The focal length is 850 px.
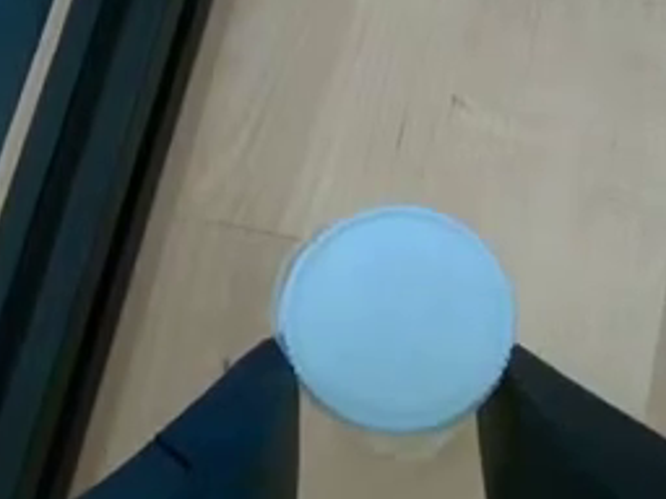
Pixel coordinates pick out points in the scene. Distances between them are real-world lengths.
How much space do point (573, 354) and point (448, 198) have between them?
36mm

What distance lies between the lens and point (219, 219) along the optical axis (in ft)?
0.54

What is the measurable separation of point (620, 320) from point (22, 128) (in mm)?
120

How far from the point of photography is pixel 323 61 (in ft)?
0.56

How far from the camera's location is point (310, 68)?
170 mm

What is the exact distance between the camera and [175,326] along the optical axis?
0.529ft

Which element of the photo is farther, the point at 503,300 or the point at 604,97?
the point at 604,97

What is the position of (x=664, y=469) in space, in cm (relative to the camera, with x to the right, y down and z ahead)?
(2.7, 1.8, 7.0)

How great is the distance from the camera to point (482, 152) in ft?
0.53

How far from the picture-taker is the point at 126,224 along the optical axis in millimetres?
164

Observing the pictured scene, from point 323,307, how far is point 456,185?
0.07 meters

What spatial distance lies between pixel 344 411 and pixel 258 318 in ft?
0.22

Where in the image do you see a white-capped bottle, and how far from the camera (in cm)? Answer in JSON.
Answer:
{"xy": [394, 323], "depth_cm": 9.6}

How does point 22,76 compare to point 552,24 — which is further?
point 22,76

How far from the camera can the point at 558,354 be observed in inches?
5.91

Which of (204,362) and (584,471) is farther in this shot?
(204,362)

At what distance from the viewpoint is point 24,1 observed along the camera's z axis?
60.9cm

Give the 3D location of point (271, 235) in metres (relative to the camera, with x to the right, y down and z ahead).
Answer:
(-0.012, -0.003, 0.163)
